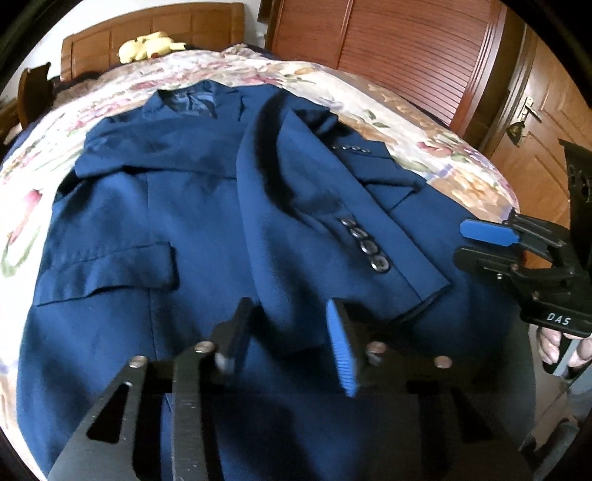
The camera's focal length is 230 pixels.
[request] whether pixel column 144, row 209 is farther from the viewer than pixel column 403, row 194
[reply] no
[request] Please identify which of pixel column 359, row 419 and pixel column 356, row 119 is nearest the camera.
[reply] pixel column 359, row 419
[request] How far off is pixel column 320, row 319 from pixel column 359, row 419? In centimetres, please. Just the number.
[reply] 5.8
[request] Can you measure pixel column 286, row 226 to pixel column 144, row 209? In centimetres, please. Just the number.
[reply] 12.1
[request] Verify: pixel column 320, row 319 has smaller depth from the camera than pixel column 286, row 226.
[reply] yes
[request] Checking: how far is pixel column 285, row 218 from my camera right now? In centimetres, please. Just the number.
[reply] 14.9
